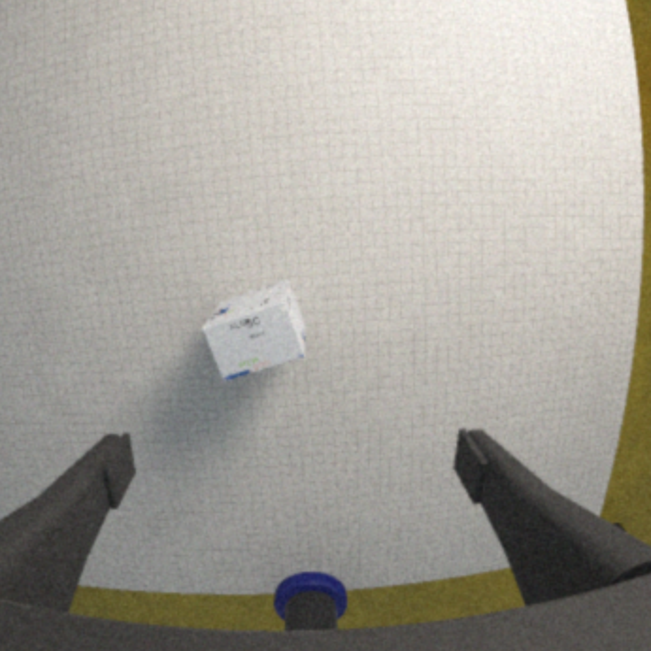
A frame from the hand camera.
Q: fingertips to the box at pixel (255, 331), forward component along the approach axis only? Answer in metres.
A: roughly 0.204 meters
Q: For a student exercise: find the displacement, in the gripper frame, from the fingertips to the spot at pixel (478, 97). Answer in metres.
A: right: 0.170 meters, then up: 0.180 meters, then forward: 0.292 meters
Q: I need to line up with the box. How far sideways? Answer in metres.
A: left: 0.027 meters
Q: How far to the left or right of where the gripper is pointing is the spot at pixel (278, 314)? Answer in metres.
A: left: 0.010 meters
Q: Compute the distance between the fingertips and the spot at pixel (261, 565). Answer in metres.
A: roughly 0.448 meters
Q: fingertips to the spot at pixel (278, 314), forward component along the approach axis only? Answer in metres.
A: roughly 0.204 meters
